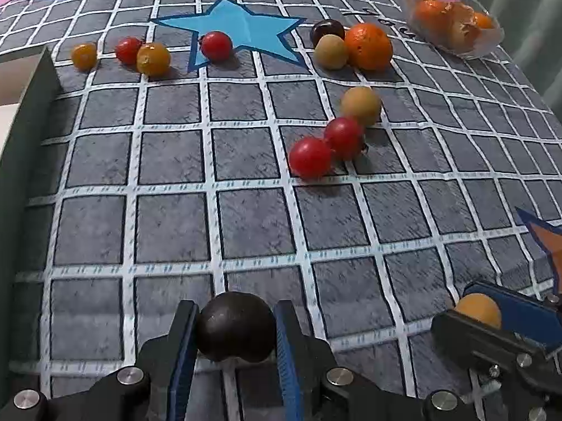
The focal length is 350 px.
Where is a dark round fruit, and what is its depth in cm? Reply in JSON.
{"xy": [236, 328], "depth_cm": 10.7}
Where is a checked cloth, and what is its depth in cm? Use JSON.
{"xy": [177, 187], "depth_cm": 17.0}
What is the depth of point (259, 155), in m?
0.184
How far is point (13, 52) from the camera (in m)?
0.178
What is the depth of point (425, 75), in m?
0.245
